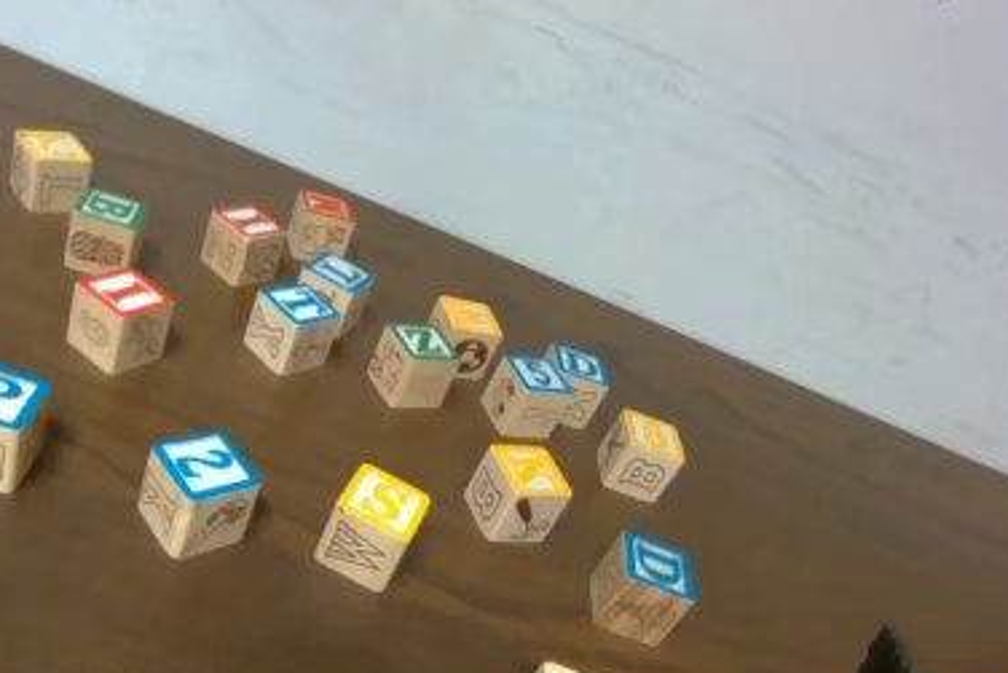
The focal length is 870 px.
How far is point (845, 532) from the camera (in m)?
0.493
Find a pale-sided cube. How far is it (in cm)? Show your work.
Position in the image: (202, 475)
Endpoints: (141, 506), (259, 480)
Span in pixels = √((259 - 141)² + (506 - 480)²) = 121 px
True span ≈ 4.4 cm
Distance = focal length × true span / span in pixels = 870 × 4.4 / 121 = 31.6 cm
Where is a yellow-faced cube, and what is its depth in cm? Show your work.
Position in the image: (382, 508)
Endpoints: (344, 576), (398, 477)
Span in pixels = √((398 - 344)² + (576 - 477)²) = 113 px
True span ≈ 4.2 cm
Distance = focal length × true span / span in pixels = 870 × 4.2 / 113 = 32.3 cm
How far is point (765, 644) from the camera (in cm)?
39.2
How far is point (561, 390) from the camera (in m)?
0.431
